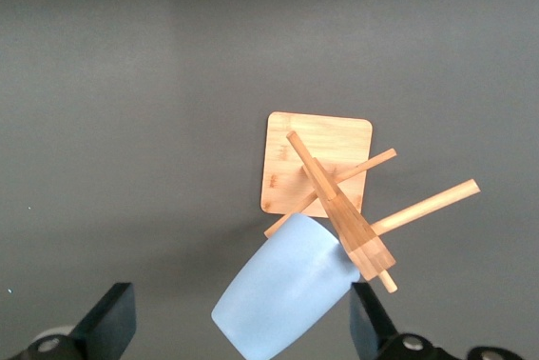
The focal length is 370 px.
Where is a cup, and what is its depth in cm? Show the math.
Pixel: (298, 275)
Edges: (231, 341), (335, 238)
Apparent size = sqrt((335 - 231)^2 + (341 - 238)^2) = 146 px
Actual size ≈ 10.7 cm
Depth = focal length * actual size / apparent size = 370 * 10.7 / 146 = 27.1 cm
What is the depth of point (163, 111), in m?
0.575
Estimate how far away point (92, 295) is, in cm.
63.3
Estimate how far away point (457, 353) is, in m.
0.646
